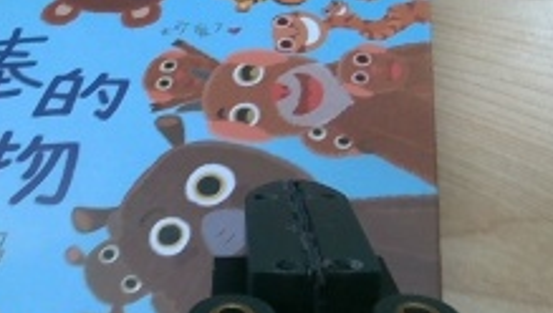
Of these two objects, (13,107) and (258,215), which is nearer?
(258,215)

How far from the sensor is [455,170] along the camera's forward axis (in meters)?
0.156

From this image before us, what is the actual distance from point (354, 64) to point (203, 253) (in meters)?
0.076

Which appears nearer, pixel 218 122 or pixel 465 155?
pixel 218 122

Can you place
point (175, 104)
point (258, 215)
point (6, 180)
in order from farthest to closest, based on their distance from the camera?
point (175, 104), point (6, 180), point (258, 215)

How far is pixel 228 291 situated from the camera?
78 millimetres

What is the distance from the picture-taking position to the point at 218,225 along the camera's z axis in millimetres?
106

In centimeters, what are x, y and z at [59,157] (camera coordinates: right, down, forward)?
(-4.9, 0.0, 12.2)

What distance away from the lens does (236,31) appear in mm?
163

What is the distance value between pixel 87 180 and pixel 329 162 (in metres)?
0.053

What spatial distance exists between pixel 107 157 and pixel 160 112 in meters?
0.019

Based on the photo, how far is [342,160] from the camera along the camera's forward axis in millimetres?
123

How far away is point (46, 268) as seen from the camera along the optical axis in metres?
0.100

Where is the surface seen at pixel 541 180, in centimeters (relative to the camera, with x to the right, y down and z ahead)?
(7.2, 0.7, 15.3)

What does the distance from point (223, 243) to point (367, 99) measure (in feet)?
0.192

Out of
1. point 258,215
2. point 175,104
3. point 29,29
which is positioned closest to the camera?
point 258,215

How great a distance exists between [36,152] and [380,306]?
0.088m

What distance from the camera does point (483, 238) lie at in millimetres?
143

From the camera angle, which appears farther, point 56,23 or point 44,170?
point 56,23

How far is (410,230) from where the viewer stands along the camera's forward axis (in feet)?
0.349

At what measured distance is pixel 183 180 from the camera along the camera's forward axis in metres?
0.117

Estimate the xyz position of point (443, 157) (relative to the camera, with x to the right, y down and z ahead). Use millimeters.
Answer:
(47, 1, 159)
